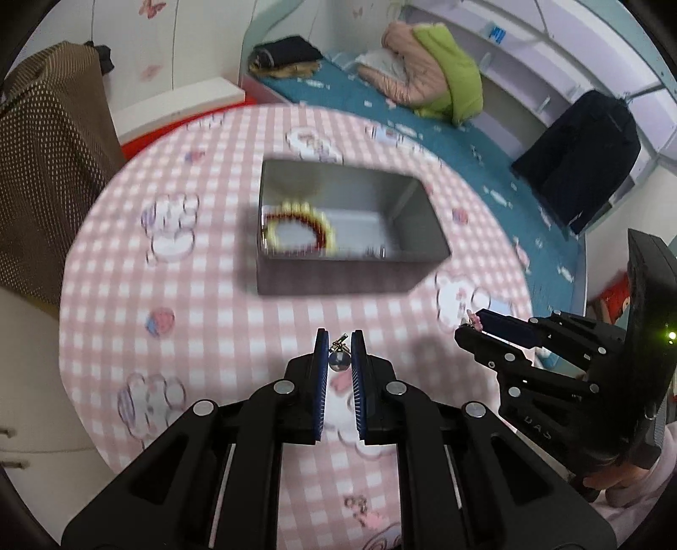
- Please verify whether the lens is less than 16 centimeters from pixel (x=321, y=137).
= no
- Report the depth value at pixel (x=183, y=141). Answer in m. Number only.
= 0.260
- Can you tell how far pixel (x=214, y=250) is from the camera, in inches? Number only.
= 8.2
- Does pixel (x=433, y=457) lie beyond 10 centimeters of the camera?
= no
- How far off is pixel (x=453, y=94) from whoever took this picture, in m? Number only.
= 1.011
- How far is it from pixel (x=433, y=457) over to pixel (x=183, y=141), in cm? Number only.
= 37.7
